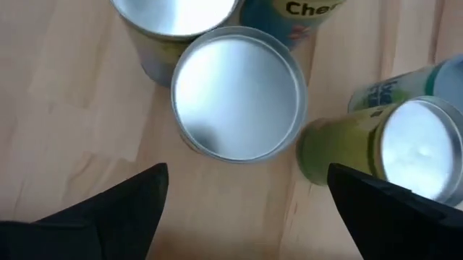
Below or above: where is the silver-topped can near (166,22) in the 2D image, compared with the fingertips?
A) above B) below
A
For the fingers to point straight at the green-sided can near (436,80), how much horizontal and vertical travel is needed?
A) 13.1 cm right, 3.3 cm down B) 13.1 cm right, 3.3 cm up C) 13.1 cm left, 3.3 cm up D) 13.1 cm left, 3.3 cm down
B
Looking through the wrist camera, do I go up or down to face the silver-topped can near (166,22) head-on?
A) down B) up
B
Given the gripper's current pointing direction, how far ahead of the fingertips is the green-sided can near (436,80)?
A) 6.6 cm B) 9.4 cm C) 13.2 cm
A
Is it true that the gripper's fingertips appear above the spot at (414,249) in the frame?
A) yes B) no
A
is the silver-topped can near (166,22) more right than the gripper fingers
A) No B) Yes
A
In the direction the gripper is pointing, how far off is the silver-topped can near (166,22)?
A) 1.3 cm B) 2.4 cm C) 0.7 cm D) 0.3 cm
B
